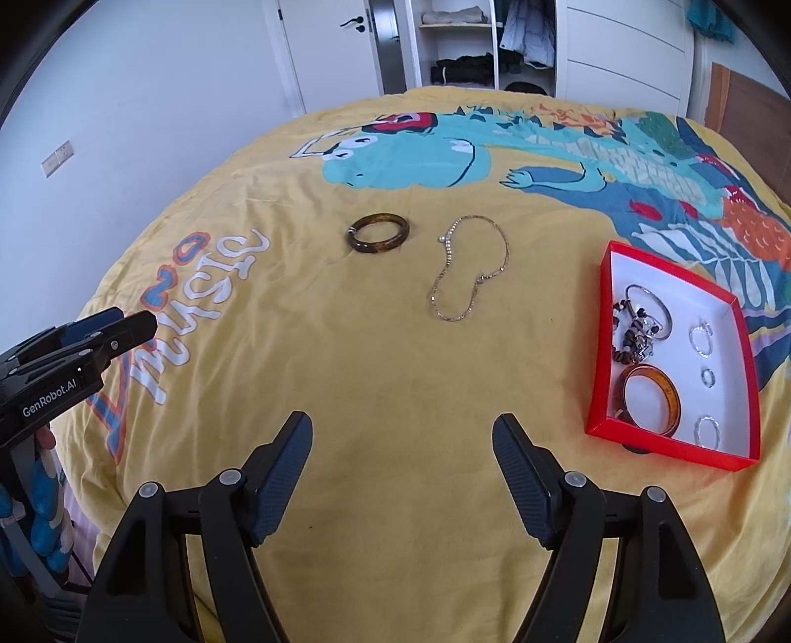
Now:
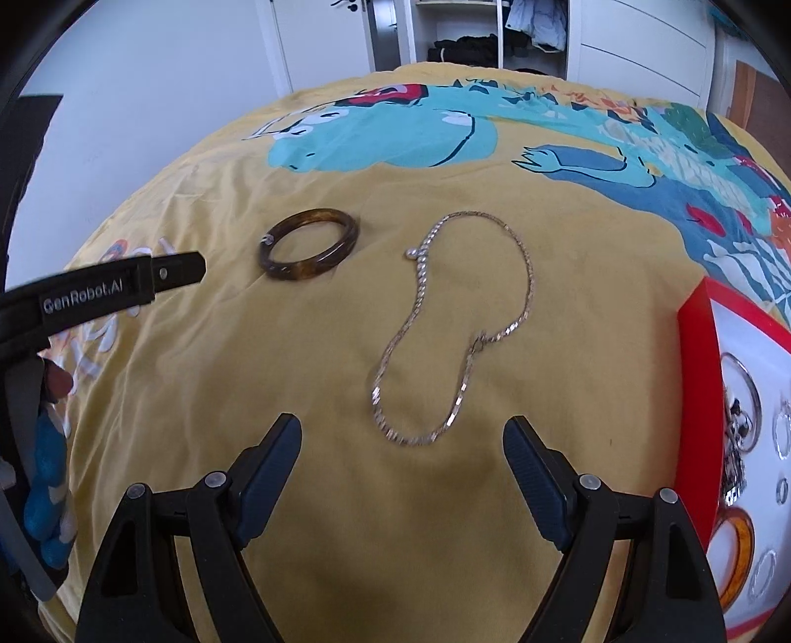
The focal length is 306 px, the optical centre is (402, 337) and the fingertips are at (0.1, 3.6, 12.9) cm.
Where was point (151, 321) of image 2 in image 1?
[264, 280]
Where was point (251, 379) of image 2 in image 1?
[359, 301]
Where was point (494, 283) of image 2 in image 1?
[487, 251]
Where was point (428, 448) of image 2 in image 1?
[460, 322]
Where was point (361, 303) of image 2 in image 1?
[418, 263]
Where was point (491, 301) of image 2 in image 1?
[486, 259]
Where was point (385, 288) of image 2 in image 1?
[430, 256]
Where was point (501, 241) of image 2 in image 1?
[491, 231]
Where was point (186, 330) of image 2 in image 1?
[299, 282]
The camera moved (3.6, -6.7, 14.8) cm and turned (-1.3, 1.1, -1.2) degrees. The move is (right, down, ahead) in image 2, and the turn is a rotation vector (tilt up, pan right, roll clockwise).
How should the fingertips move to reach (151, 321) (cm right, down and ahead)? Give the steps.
Same point in image 1: (264, 280)
Lens distortion: too large to triangulate
Estimated depth ≈ 18.9 cm
Right of the camera ≈ -20.7 cm
Down from the camera ≈ -1.4 cm
From the fingertips = (right, down, depth) - fingertips = (-20.7, -1.4, 18.9) - (0.1, 3.6, 12.9) = (-20.8, -5.0, 6.0) cm
Between the fingers? no
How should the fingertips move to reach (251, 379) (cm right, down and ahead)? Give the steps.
Same point in image 1: (359, 301)
Lens distortion: too large to triangulate
Estimated depth ≈ 15.2 cm
Right of the camera ≈ -8.3 cm
Down from the camera ≈ 2.3 cm
From the fingertips = (right, down, depth) - fingertips = (-8.3, 2.3, 15.2) - (0.1, 3.6, 12.9) = (-8.4, -1.3, 2.3) cm
Between the fingers? no
